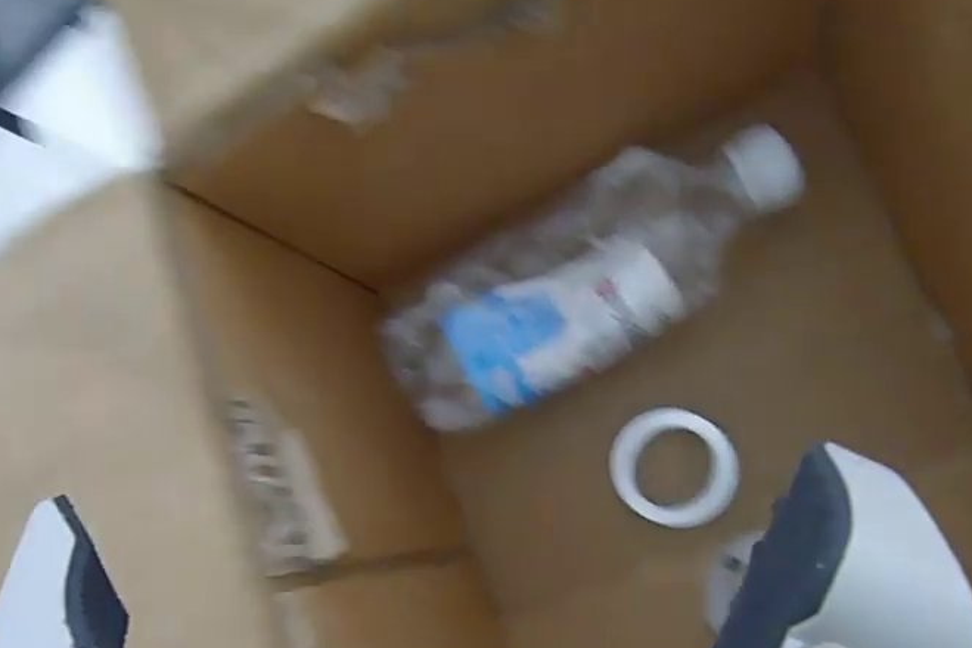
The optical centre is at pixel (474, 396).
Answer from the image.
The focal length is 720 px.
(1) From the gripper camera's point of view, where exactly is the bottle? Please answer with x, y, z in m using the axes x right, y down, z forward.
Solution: (0.038, -0.047, 0.290)
